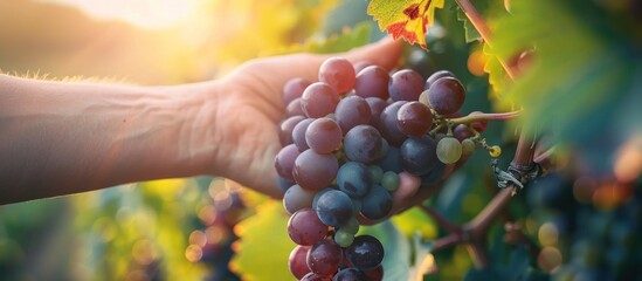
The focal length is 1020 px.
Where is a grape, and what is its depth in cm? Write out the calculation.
Location: (315, 170)
Edges: (292, 172), (338, 168)
Size in the image = √((338 − 292)² + (172 − 168)²) = 46 px
True size ≈ 2.1 cm
Depth = focal length × true size ÷ size in the image = 1020 × 2.1 ÷ 46 = 46.6 cm
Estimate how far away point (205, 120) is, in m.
0.611
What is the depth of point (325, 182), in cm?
46.7
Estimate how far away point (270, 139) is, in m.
0.588
